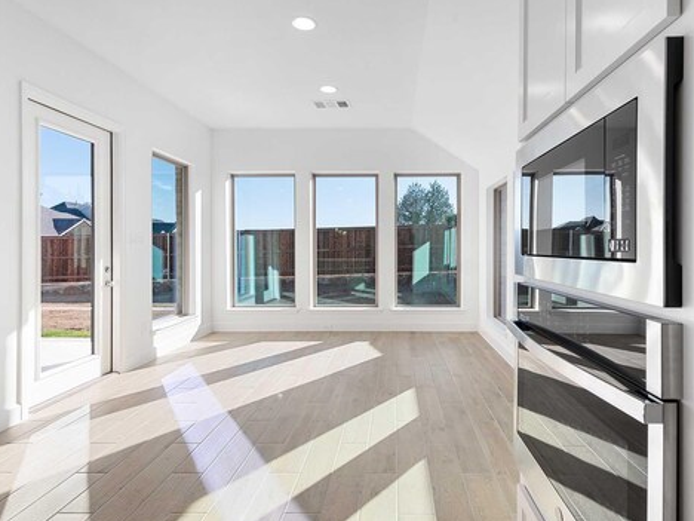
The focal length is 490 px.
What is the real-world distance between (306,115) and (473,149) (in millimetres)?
2080

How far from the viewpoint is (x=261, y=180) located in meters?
7.05

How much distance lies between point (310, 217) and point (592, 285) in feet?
20.0

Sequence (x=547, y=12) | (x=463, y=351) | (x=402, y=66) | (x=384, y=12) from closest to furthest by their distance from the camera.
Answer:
(x=547, y=12), (x=384, y=12), (x=402, y=66), (x=463, y=351)

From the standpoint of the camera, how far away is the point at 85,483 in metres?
2.54

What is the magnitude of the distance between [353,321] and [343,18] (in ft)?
13.5

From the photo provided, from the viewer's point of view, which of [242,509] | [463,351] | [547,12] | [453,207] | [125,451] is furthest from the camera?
[453,207]

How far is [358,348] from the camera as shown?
5689mm

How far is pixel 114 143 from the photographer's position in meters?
4.73

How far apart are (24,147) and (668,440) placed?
4.07 metres

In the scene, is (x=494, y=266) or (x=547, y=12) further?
(x=494, y=266)

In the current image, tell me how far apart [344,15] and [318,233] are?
3723 mm

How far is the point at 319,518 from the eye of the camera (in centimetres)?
211

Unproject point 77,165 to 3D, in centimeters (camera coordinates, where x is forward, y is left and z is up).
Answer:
(436, 226, 80)

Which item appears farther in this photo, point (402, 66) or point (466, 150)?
point (466, 150)

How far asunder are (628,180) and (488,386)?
3.57m

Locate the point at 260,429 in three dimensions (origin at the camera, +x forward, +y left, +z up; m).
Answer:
(3.19, 0.54, -1.07)

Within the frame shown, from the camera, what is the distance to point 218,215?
22.8 feet

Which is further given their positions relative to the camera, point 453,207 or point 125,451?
point 453,207

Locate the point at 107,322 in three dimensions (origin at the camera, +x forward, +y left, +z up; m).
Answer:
(4.69, 2.17, -0.57)

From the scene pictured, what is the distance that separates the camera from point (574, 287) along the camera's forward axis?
0.99 metres

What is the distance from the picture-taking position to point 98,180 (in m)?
4.60

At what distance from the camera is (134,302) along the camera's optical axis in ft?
16.4
